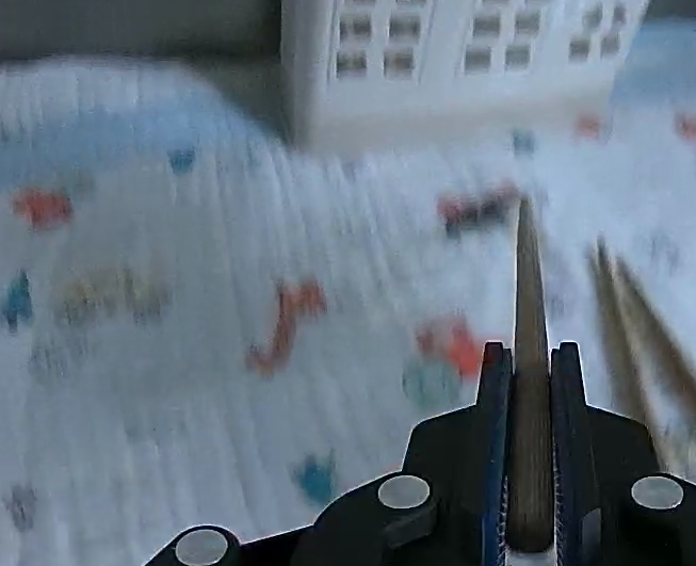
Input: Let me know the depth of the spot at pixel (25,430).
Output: ~22.0 centimetres
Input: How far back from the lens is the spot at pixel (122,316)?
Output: ~25.5 centimetres
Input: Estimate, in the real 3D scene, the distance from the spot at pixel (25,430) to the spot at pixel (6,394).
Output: ~1.8 centimetres
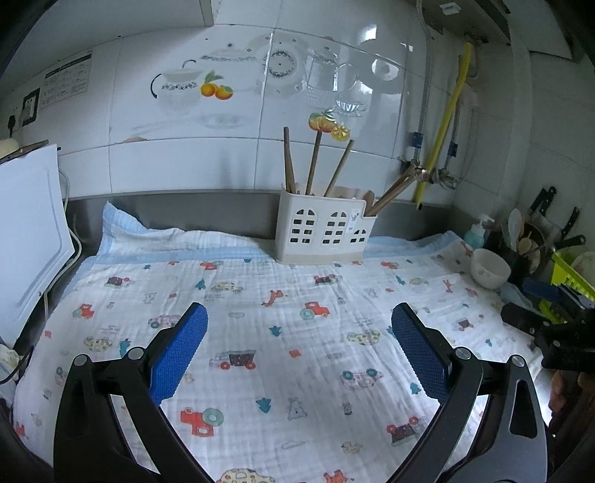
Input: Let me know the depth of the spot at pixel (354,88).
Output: ~41.3 centimetres
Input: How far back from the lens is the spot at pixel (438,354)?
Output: ~6.4 centimetres
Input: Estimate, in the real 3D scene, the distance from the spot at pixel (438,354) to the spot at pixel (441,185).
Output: ~64.1 centimetres
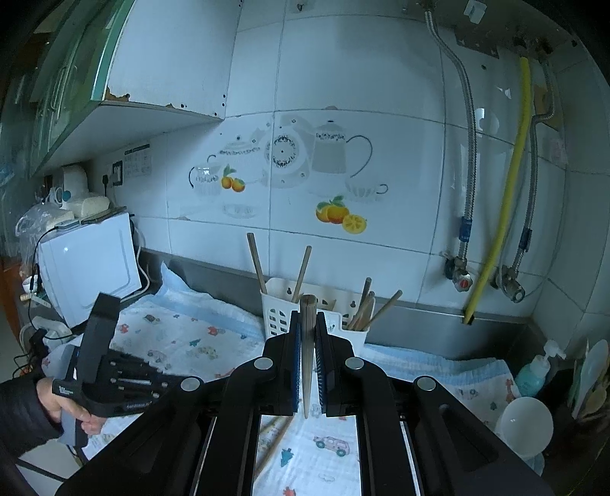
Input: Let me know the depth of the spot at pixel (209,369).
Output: ~38.4 centimetres
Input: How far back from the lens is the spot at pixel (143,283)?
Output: ~63.3 centimetres
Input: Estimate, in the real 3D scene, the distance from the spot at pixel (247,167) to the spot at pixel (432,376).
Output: ~57.7 centimetres
